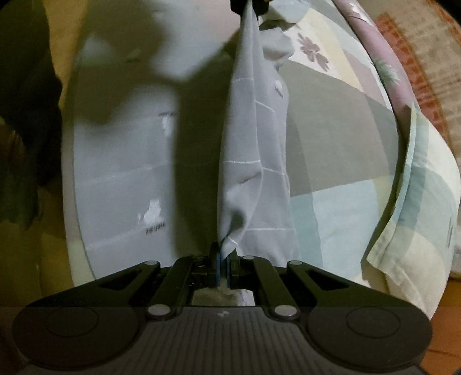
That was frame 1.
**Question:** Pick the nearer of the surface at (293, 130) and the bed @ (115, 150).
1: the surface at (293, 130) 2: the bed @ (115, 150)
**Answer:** 2

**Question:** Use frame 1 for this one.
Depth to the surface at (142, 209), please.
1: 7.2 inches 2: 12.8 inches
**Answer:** 1

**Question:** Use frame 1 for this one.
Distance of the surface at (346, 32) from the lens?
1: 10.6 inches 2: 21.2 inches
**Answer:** 2

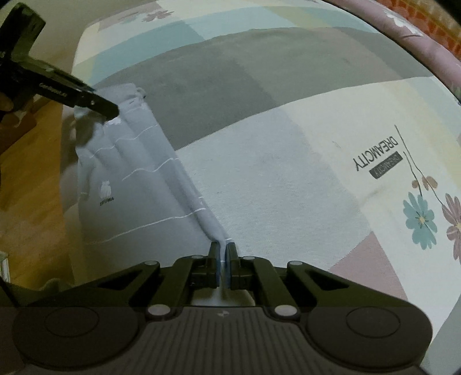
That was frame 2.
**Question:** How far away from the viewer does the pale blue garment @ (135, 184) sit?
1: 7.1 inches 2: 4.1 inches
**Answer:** 1

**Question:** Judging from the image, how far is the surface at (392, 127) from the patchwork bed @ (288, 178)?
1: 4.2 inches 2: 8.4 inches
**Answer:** 2

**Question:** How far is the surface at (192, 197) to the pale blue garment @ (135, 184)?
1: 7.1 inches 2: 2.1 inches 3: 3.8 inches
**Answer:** 2

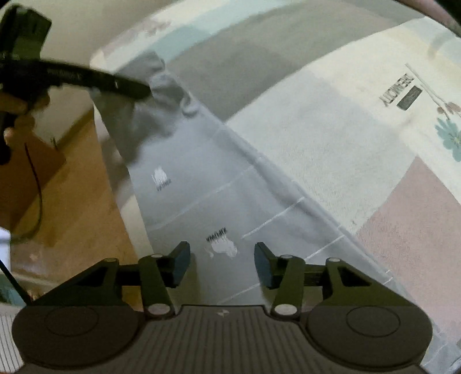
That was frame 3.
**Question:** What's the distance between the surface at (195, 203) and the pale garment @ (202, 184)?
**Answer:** 0.8 inches

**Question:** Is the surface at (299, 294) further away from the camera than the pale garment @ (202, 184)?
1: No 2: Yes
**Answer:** 1

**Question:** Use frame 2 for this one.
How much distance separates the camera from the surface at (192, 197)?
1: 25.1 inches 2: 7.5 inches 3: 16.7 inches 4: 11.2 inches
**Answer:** 2

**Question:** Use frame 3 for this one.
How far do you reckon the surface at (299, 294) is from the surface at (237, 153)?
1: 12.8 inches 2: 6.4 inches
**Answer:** 2

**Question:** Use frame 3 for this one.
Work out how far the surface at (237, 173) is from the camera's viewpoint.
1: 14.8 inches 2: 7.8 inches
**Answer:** 2

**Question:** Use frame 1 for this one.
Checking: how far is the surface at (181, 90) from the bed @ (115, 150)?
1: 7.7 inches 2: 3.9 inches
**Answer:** 2

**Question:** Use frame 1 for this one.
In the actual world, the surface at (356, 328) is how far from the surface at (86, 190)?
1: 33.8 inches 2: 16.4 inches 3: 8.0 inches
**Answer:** 3

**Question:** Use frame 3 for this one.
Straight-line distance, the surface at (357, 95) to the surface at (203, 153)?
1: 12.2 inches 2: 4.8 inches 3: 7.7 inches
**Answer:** 3

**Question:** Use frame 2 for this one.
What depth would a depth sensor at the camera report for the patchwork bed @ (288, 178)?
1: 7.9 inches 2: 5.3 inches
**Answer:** 1

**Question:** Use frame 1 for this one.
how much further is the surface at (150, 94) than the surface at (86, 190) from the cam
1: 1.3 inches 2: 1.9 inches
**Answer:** 1

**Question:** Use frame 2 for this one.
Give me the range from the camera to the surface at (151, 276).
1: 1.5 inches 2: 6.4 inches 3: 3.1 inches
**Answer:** 3

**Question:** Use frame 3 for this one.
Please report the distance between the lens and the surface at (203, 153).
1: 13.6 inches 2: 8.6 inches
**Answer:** 2

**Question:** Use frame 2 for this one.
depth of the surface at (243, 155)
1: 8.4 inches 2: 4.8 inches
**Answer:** 1

